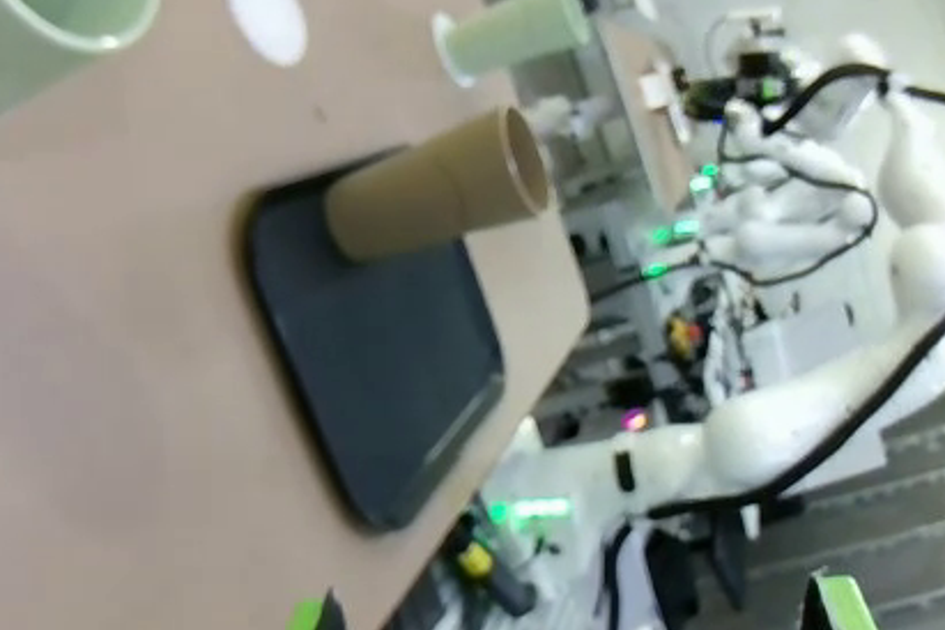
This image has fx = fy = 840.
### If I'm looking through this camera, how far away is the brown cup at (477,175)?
56.9 centimeters.

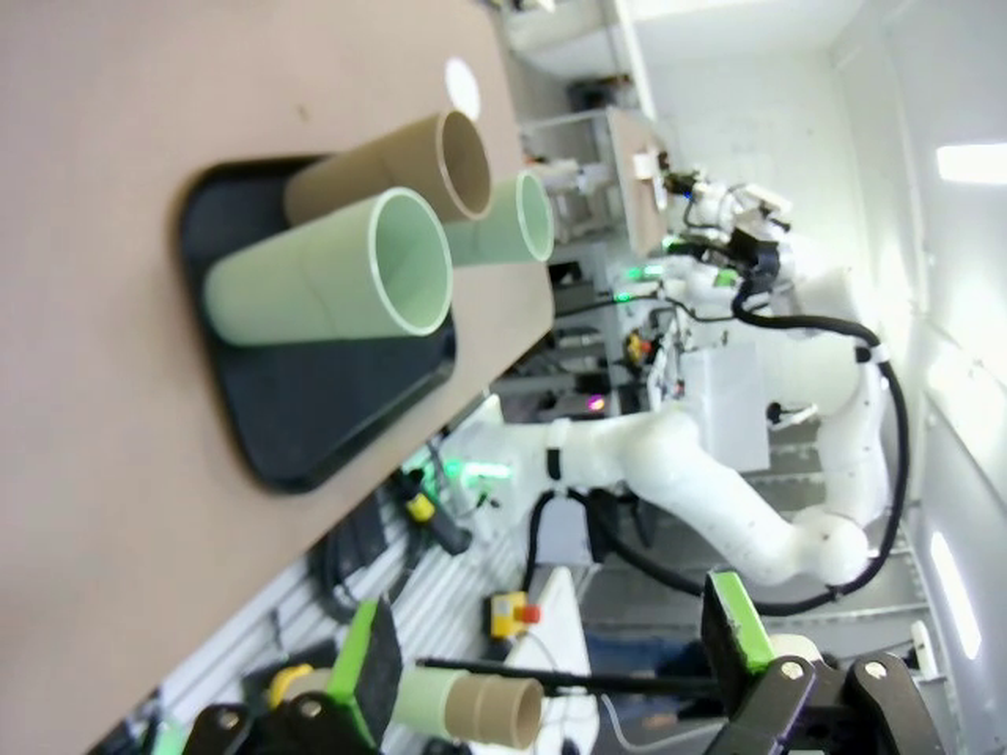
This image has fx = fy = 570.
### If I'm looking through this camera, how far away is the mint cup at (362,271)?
29.1 centimeters.

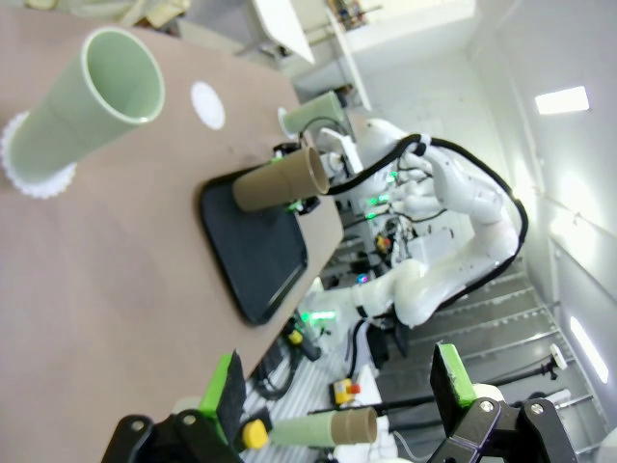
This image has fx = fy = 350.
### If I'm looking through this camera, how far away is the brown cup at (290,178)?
57.3 centimeters.

